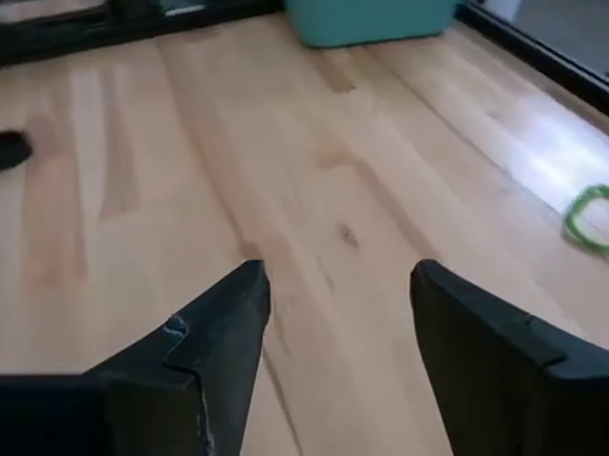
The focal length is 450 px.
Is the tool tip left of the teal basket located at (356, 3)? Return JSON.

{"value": true}

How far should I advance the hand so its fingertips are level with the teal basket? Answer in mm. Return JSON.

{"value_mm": 404}

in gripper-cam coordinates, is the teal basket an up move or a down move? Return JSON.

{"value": "up"}

